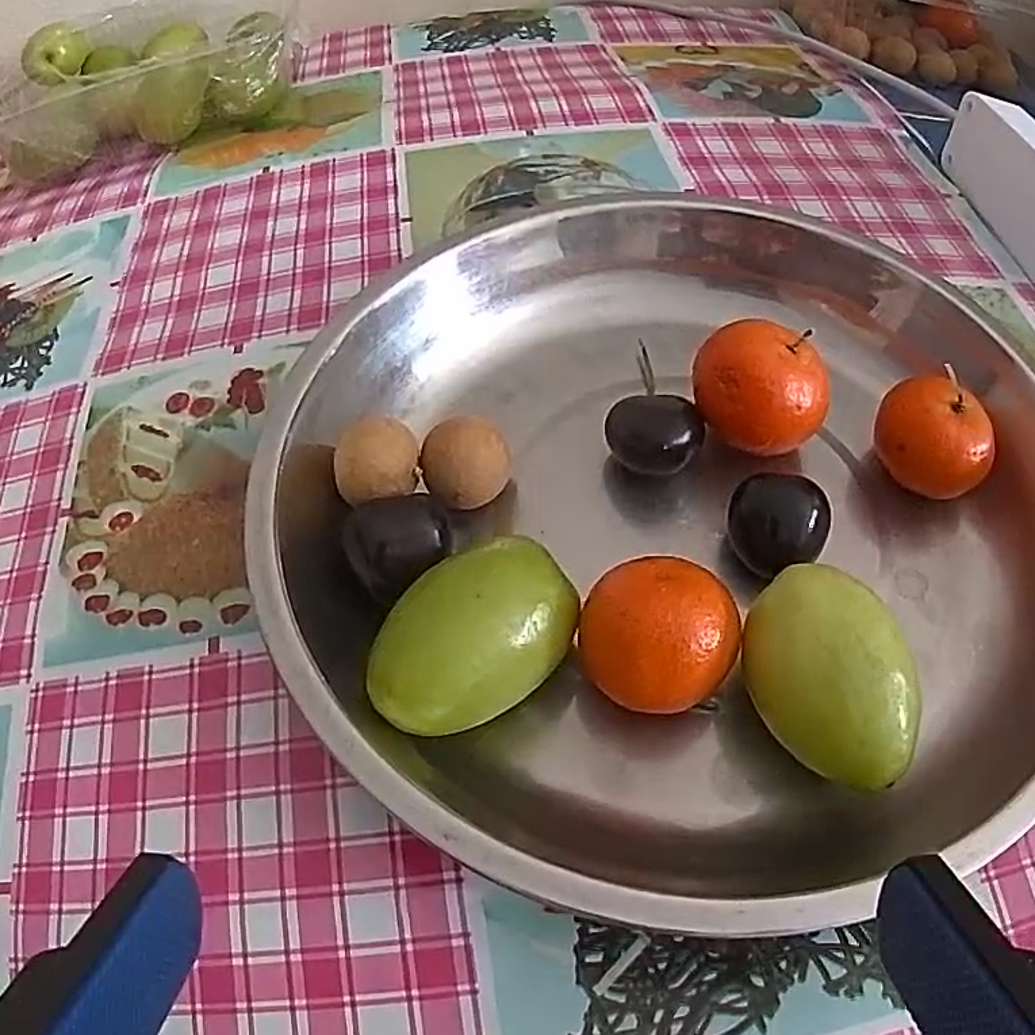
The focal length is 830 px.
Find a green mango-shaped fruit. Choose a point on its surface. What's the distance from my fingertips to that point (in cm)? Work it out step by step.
Where the fingertips would meet: pixel (540, 857), depth: about 12.9 cm
Green mango-shaped fruit: pixel (480, 629), depth: about 18.2 cm
Forward = object depth - fingertip depth = 18.2 - 12.9 = 5.3 cm
Right of the fingertips: about -1.3 cm
Down from the fingertips: about -3.6 cm
Distance = sqrt(forward^2 + right^2 + down^2) = sqrt(5.3^2 + (-1.3)^2 + (-3.6)^2) = 6.5 cm
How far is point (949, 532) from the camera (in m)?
0.23
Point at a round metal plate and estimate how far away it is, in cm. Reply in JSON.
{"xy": [669, 824], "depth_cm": 19.0}
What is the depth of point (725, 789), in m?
0.19
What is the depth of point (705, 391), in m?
0.22
